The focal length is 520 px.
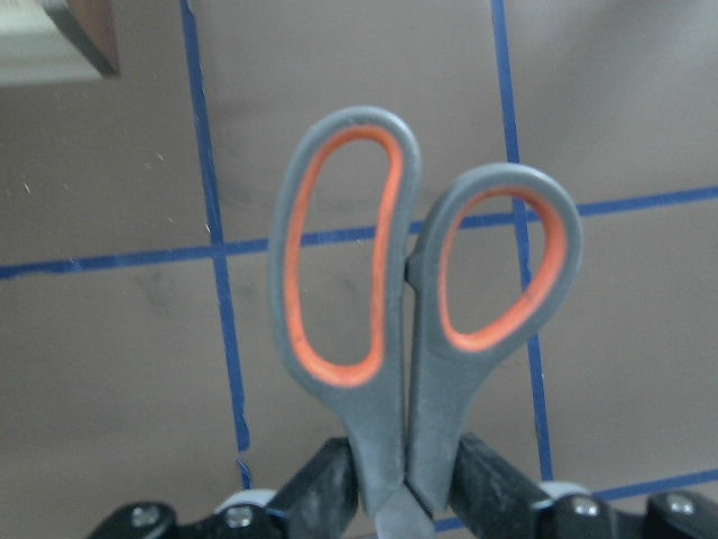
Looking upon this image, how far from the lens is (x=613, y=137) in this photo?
422 mm

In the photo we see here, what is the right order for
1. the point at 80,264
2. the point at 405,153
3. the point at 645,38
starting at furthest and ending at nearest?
the point at 645,38, the point at 80,264, the point at 405,153

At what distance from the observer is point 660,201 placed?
0.428 m

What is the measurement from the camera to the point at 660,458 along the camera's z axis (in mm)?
437

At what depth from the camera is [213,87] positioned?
391 mm

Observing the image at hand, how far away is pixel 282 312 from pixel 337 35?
326mm

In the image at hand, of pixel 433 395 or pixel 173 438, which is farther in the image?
pixel 173 438

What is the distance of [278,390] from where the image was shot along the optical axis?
0.404 meters

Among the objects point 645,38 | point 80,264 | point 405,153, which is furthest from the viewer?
point 645,38

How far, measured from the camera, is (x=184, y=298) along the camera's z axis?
39.5 centimetres

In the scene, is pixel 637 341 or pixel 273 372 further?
pixel 637 341

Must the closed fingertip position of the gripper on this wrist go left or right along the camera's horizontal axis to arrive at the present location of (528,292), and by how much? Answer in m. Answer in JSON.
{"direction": "right", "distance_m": 0.034}

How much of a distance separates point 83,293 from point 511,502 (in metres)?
0.366

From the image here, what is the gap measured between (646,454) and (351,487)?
39.7 cm

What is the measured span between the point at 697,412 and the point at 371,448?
1.376ft

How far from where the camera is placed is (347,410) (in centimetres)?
13.5

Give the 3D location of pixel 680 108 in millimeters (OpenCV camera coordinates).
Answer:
(264, -134, 427)

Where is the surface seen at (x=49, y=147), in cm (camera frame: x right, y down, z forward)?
(-22.8, -9.1, 38.1)

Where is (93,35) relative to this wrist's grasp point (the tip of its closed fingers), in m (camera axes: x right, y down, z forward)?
(-0.134, -0.166, 0.076)

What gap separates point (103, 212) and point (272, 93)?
0.505 ft

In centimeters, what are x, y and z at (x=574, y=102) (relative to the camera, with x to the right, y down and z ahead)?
(17.3, -13.6, 41.9)

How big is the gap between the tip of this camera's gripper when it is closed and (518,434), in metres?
0.298

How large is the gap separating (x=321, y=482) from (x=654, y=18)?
1.530 ft

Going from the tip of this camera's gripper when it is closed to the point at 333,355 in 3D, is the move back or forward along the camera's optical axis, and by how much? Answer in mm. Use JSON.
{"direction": "forward", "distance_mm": 247}

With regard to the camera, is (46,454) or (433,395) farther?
(46,454)

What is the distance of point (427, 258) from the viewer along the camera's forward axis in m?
0.132

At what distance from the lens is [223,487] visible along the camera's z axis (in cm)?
40.3
